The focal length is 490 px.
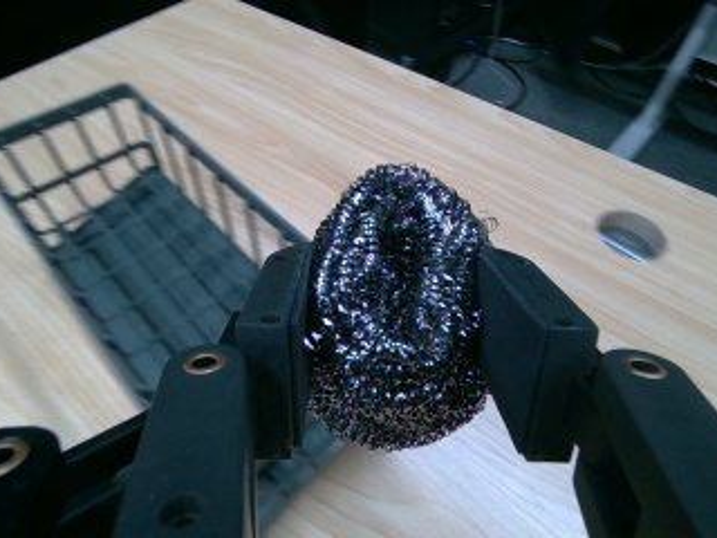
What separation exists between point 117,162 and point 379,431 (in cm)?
38.0

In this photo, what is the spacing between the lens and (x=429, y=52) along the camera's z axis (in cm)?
156.5

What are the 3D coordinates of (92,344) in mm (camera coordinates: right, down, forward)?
(-160, 45, 292)

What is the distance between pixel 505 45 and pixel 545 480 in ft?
6.136

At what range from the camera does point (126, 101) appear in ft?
1.466

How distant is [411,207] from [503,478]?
0.656 ft

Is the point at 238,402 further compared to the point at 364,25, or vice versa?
the point at 364,25

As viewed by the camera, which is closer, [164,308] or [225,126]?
[164,308]

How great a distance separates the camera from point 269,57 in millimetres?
503

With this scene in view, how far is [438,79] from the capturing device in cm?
163.0

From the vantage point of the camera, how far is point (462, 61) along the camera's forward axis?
172.2 cm

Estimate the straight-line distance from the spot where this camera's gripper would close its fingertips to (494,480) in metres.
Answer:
0.180

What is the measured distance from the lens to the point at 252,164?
396mm

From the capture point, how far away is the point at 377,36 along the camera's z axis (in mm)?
1512

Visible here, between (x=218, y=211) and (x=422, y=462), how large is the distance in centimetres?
22.4

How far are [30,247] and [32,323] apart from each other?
6.8cm

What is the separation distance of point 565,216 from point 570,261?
0.145 ft

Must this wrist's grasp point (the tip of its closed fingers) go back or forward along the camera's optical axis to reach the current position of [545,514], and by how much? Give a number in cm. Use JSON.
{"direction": "forward", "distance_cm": 12.6}

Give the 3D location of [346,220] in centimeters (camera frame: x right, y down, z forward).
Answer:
(-0.3, -1.0, 10.0)

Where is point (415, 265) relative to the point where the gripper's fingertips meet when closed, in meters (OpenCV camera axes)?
(0.003, -0.007, -0.015)

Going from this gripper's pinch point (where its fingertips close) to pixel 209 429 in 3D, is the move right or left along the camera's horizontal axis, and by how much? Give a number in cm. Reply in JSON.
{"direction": "left", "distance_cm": 2.6}

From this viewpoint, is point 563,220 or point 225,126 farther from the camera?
point 225,126

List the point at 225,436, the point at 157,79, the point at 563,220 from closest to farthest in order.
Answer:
the point at 225,436, the point at 563,220, the point at 157,79

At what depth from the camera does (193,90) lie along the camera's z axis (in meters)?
0.461

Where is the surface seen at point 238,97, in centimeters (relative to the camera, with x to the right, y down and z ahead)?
(-11.2, -16.1, 45.6)

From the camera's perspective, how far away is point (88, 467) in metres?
0.061

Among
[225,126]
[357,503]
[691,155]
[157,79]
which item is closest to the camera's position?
[357,503]
